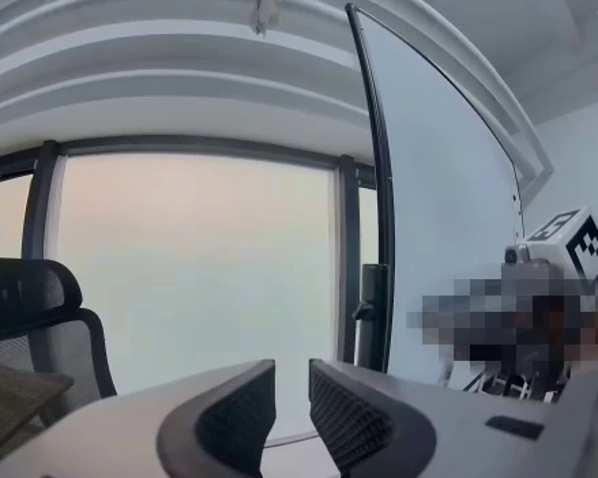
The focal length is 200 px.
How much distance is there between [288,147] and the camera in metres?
1.08

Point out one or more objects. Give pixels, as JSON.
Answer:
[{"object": "window", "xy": [187, 282]}]

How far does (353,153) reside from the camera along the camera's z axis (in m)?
1.14

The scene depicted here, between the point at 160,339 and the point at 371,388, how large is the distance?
3.631 ft

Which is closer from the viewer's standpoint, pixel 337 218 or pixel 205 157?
pixel 205 157

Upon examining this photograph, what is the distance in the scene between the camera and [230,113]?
79.1cm

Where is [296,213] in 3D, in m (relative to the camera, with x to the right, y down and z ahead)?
(-0.014, -0.142, 1.122)

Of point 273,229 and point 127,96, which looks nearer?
point 127,96

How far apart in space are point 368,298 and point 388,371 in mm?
120

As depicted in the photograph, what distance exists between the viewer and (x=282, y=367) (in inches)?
39.08

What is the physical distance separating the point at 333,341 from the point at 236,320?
57.3cm

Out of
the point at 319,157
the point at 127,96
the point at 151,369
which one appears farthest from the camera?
the point at 319,157

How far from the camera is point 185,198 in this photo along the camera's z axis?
931mm

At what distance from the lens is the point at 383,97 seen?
29.9 cm

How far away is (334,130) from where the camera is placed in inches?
36.96

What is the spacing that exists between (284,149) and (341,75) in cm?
46.4

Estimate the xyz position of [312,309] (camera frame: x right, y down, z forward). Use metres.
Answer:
(0.078, 0.391, 1.090)

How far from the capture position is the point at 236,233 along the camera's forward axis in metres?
1.00
